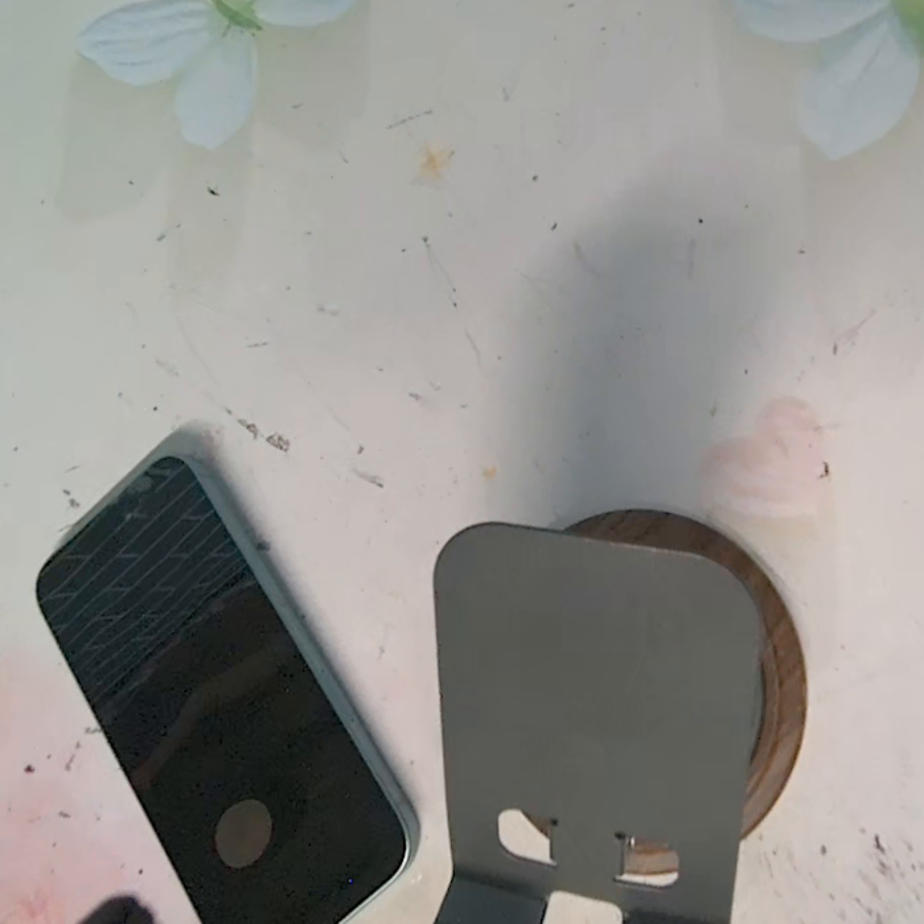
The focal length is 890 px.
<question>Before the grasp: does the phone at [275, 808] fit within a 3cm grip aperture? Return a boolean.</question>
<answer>false</answer>
